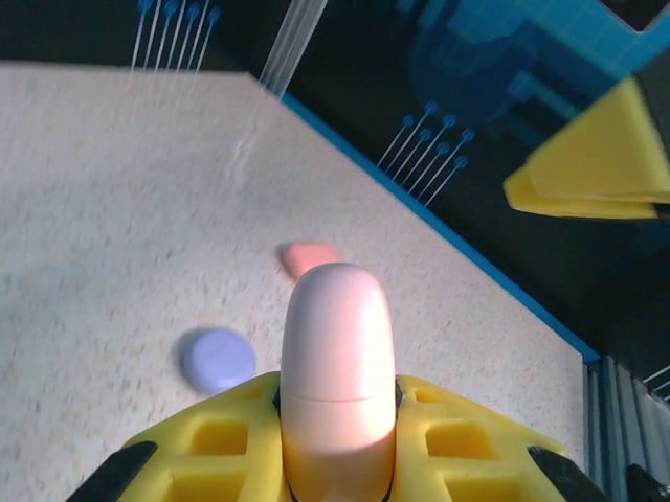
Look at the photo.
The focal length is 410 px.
The camera's distance to pixel (x=106, y=87) comes out to 471 mm.
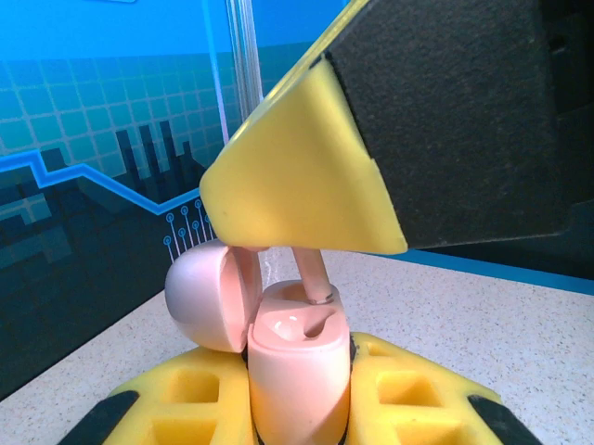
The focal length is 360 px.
The camera's distance to pixel (x=542, y=341) comes out to 478 mm.
